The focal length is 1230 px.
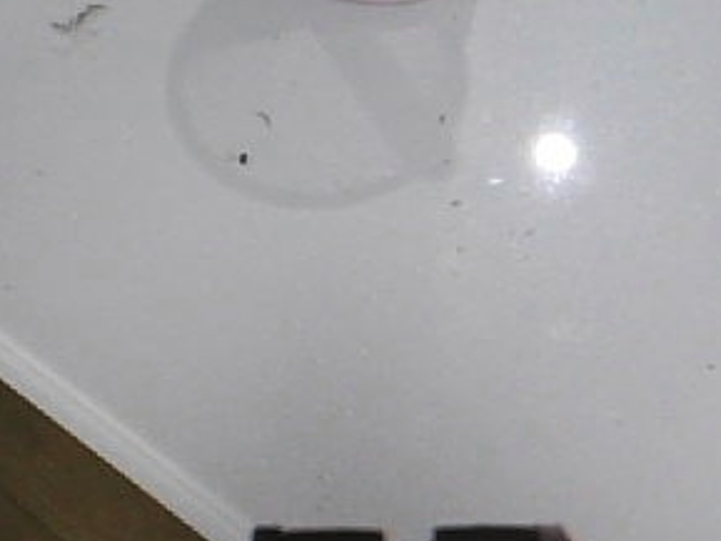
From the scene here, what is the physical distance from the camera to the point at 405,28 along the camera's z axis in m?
0.389

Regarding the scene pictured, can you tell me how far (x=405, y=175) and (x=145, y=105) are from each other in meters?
0.083

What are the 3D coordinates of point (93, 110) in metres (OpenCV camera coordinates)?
(-0.081, -0.048, 0.376)

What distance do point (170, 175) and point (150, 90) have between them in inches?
1.24

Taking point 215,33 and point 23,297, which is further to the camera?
point 215,33

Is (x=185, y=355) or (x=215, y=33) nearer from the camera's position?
(x=185, y=355)

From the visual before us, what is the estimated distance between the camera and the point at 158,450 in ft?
1.068

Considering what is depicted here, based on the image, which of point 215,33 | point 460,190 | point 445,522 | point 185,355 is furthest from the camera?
point 215,33

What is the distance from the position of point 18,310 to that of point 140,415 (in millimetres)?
48

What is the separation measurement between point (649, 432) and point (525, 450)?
0.034 metres

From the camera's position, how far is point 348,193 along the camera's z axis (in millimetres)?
362

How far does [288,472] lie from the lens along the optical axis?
0.322 m

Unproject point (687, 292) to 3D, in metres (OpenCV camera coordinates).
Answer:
(0.092, 0.006, 0.345)

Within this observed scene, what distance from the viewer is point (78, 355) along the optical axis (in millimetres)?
339

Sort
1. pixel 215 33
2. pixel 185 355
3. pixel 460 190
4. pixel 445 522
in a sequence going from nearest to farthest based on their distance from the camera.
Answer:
1. pixel 445 522
2. pixel 185 355
3. pixel 460 190
4. pixel 215 33

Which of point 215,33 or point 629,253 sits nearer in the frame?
point 629,253

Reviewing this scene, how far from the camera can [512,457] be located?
12.74 inches

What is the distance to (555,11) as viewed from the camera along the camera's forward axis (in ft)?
1.284

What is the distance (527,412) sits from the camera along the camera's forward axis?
0.330 m

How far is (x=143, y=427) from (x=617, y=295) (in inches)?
5.36

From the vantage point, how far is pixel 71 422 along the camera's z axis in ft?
1.085

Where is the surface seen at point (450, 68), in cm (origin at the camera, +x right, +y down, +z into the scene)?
(2.8, -6.3, 38.2)

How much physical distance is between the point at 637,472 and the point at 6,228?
7.49 inches
